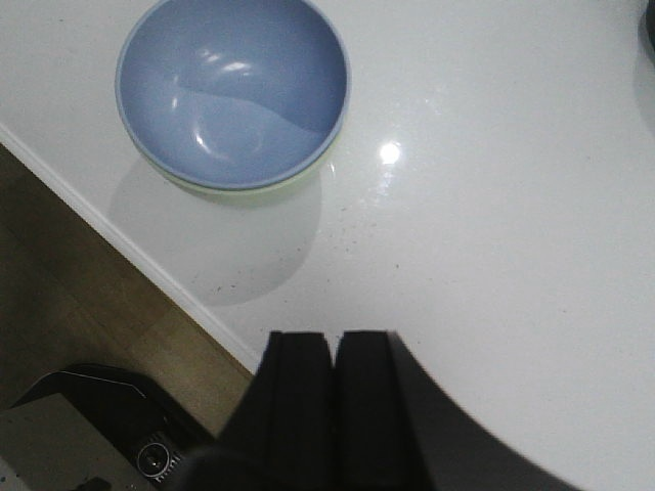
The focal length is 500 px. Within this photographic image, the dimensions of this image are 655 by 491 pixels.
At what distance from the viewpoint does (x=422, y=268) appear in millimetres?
334

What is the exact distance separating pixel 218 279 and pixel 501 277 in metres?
0.186

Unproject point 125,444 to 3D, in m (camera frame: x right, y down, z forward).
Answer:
(-0.340, 0.361, 0.871)

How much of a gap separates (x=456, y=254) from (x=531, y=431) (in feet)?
0.377

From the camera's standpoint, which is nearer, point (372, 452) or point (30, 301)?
point (372, 452)

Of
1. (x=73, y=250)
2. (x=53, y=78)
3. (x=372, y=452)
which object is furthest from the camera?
(x=73, y=250)

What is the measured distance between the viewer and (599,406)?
1.006ft

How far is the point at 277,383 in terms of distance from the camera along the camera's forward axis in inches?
3.77

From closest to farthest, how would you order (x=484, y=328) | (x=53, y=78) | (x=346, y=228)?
1. (x=484, y=328)
2. (x=346, y=228)
3. (x=53, y=78)

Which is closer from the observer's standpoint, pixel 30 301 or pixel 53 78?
pixel 53 78

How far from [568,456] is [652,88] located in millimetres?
294

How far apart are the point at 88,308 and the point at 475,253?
90.7 cm

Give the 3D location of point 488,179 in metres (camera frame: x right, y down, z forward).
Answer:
(0.118, -0.039, 0.363)

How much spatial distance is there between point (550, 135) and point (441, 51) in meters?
0.108

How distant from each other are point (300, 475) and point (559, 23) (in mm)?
457

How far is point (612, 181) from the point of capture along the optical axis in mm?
368

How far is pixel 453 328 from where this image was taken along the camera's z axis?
0.320 meters

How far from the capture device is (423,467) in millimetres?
73

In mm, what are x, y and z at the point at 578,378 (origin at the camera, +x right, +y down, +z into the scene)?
(156, 89, 312)

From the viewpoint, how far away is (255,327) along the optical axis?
31.3 cm

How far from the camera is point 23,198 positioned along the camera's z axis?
3.636 feet

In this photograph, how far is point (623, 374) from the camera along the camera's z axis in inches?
12.39
